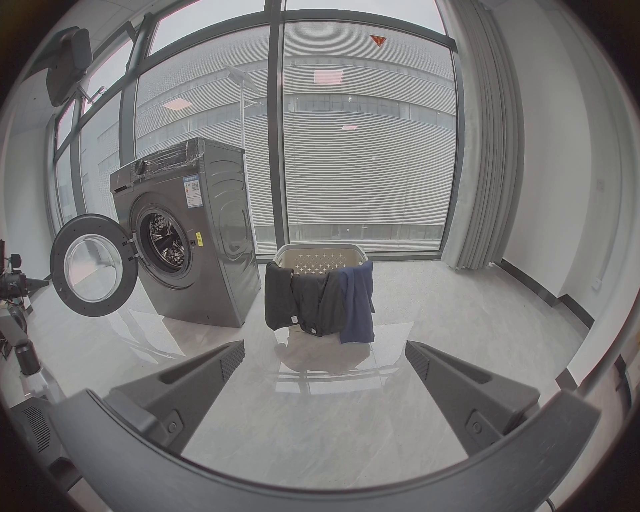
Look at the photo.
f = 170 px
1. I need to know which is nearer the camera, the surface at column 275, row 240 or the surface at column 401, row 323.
the surface at column 401, row 323
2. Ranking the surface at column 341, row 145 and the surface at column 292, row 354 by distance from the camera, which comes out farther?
the surface at column 341, row 145
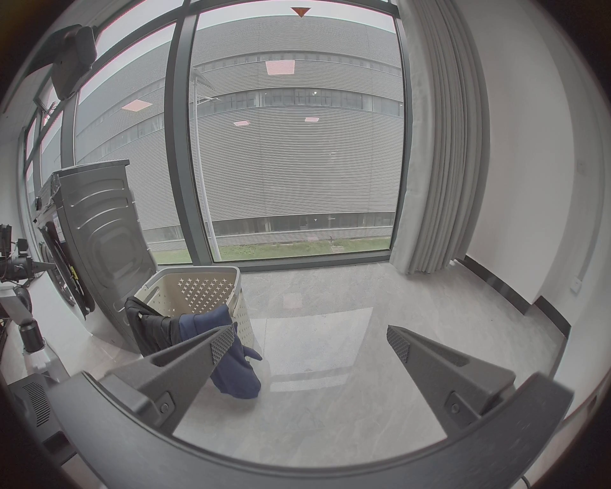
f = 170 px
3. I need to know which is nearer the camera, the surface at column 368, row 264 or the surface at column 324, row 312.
the surface at column 324, row 312
